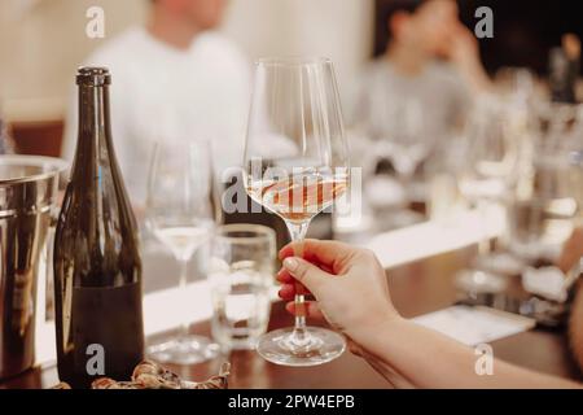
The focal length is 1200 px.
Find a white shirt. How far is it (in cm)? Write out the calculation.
Position in the image: (170, 100)
Endpoints: (66, 125), (249, 82)
Apparent size = √((249 - 66)² + (125 - 82)²) = 188 px
True size ≈ 38.1 cm
Depth = focal length × true size / apparent size = 1200 × 38.1 / 188 = 243.2 cm
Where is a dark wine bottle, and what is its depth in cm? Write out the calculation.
Position in the image: (97, 252)
Endpoints: (92, 68), (97, 376)
Apparent size = √((97 - 92)² + (376 - 68)²) = 308 px
True size ≈ 27.6 cm
Depth = focal length × true size / apparent size = 1200 × 27.6 / 308 = 107.5 cm
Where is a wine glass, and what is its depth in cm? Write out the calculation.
Position in the image: (296, 177)
Endpoints: (293, 57), (301, 363)
Apparent size = √((301 - 293)² + (363 - 57)²) = 306 px
True size ≈ 26.0 cm
Depth = focal length × true size / apparent size = 1200 × 26.0 / 306 = 102.0 cm
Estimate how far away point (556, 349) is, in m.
1.19
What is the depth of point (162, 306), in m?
1.29
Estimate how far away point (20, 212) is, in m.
1.06
